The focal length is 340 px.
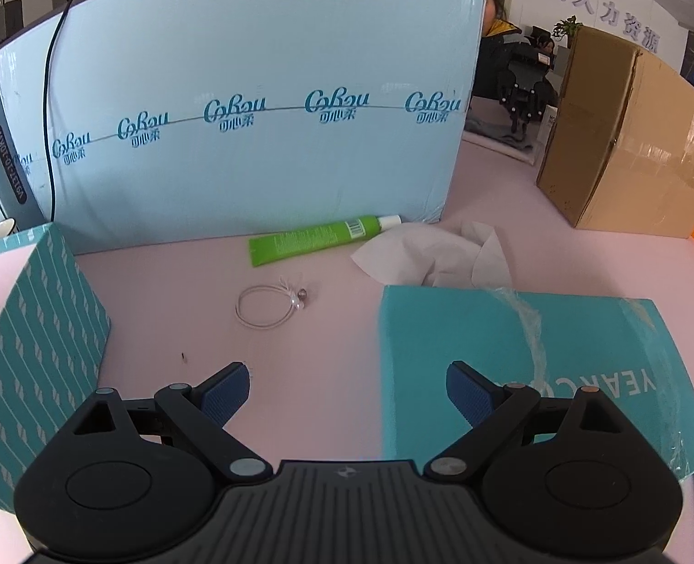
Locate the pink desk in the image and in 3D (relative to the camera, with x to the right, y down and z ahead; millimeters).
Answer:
(303, 346), at (-34, 50, 258)

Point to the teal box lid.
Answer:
(531, 346)

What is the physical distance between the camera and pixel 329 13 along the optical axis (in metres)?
0.201

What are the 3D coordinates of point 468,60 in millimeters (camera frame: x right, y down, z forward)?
(106, -194, 239)

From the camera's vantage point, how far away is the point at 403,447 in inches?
6.92

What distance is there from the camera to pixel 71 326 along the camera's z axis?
191 millimetres

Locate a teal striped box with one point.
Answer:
(42, 337)

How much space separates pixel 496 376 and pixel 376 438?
0.090 m

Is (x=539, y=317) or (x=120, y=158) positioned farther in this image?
(x=120, y=158)

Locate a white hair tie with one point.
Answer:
(268, 305)

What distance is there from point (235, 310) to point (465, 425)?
0.201 meters

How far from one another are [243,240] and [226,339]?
12.2 cm

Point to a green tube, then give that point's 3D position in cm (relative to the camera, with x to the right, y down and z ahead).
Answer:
(319, 239), at (-2.7, -4.1, 33.1)

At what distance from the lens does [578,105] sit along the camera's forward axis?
1.110 feet

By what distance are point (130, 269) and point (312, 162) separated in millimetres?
218

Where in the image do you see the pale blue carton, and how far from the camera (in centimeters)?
[257, 118], 25.7 centimeters

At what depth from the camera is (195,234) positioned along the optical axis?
1.094ft

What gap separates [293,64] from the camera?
229 mm

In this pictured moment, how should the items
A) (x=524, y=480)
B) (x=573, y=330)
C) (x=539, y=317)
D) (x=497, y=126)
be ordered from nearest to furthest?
(x=524, y=480), (x=539, y=317), (x=573, y=330), (x=497, y=126)

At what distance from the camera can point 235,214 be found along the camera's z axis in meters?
0.323

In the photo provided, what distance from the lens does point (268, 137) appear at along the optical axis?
27.1 centimetres

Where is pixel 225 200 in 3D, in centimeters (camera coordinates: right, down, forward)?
(-11.7, -7.9, 30.9)

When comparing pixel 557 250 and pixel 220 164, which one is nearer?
pixel 220 164
